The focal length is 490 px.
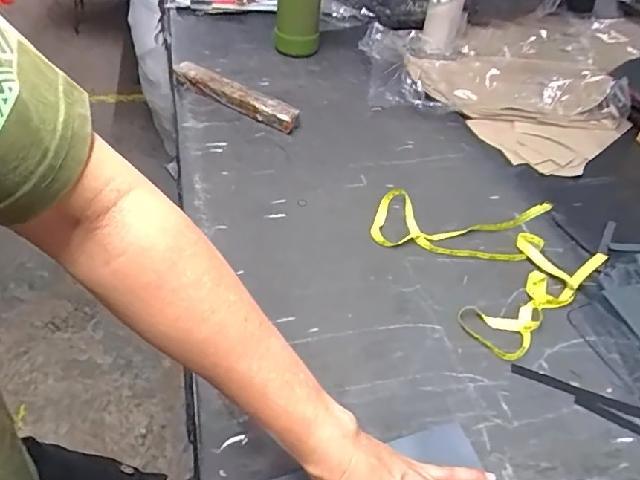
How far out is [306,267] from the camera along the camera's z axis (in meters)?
0.60

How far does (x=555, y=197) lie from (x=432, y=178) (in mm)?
209

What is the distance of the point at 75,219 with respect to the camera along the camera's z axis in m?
0.28

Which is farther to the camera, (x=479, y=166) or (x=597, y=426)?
(x=479, y=166)

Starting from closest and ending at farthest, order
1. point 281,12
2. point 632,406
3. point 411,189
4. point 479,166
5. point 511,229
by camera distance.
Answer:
point 632,406
point 511,229
point 411,189
point 479,166
point 281,12

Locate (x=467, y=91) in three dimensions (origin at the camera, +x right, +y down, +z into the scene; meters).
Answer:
(0.302, -0.304, 0.997)

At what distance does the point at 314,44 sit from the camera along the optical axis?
3.506 feet

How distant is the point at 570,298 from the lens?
1.922 feet

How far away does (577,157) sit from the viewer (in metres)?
0.86

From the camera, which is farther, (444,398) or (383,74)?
(383,74)

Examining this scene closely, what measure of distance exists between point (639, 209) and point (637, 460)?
467mm

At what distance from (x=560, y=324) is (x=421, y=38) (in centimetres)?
78.9

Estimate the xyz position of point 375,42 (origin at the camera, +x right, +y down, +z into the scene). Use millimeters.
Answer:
(125, -447, 1100)

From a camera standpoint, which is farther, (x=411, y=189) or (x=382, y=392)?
(x=411, y=189)

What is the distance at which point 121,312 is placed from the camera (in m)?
0.31

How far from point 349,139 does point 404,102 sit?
155mm

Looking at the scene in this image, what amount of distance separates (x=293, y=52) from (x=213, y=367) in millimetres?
910

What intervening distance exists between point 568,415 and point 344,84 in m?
0.71

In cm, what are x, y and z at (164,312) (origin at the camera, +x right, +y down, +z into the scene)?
(-9.6, 4.5, 30.0)

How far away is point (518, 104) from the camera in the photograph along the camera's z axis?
94.8 centimetres

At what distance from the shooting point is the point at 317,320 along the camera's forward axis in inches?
21.04

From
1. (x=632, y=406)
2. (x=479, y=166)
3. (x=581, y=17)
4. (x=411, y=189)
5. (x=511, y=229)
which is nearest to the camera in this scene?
(x=632, y=406)

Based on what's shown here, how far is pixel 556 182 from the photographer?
81.8 cm
